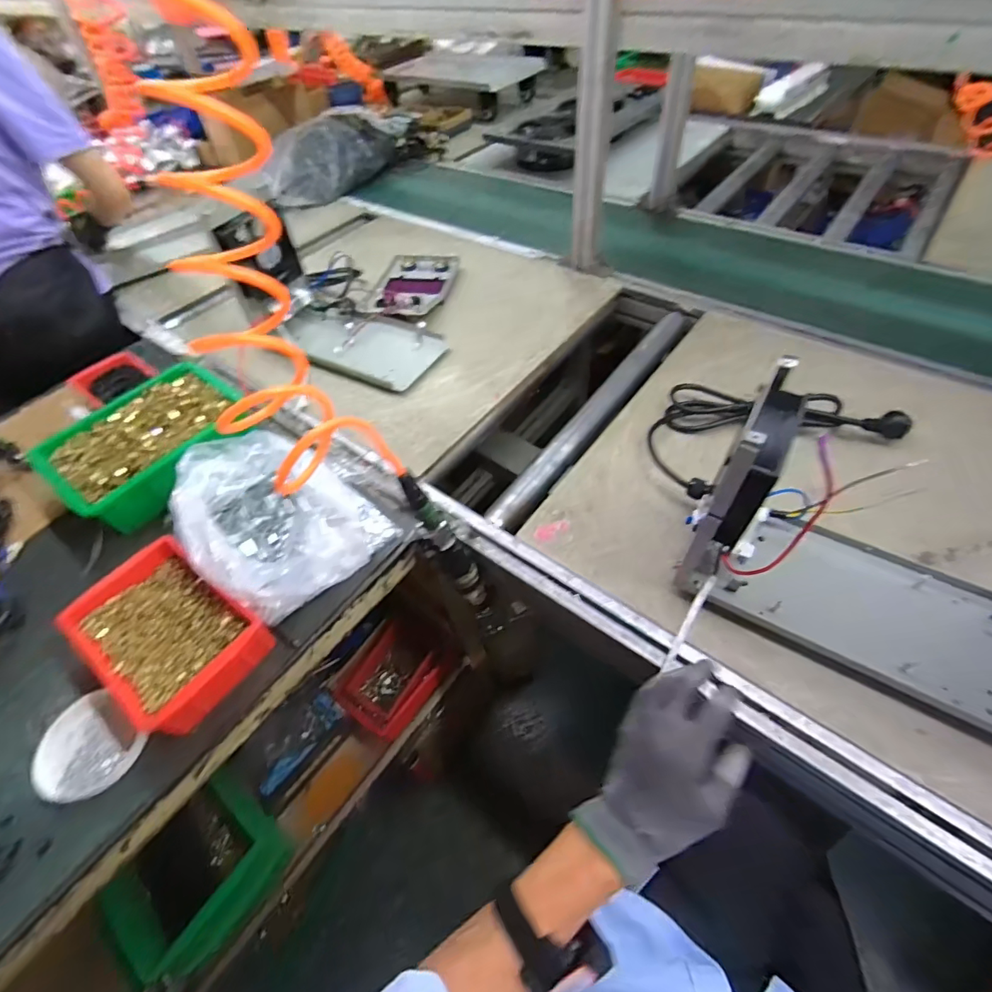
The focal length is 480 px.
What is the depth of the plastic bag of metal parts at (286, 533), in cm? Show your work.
Edge pixels: (186, 450), (346, 579)
Real size ≈ 25.4 cm
Size in pixels = √((346 - 186)² + (579 - 450)²) = 206 px
Distance = focal length · real size / size in pixels = 480 · 25.4 / 206 = 59.2 cm
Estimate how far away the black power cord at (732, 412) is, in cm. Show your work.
Edge pixels: (671, 480), (903, 411)
Real size ≈ 35.2 cm
Size in pixels = √((903 - 671)² + (480 - 411)²) = 242 px
Distance = focal length · real size / size in pixels = 480 · 35.2 / 242 = 69.8 cm
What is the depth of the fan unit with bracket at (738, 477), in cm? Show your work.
Edge pixels: (797, 360), (676, 589)
Real size ≈ 26.3 cm
Size in pixels = √((797 - 676)² + (589 - 360)²) = 259 px
Distance = focal length · real size / size in pixels = 480 · 26.3 / 259 = 48.7 cm
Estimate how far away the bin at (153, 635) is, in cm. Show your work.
Edge pixels: (100, 579), (220, 703)
Real size ≈ 19.1 cm
Size in pixels = √((220 - 100)² + (703 - 579)²) = 173 px
Distance = focal length · real size / size in pixels = 480 · 19.1 / 173 = 53.0 cm
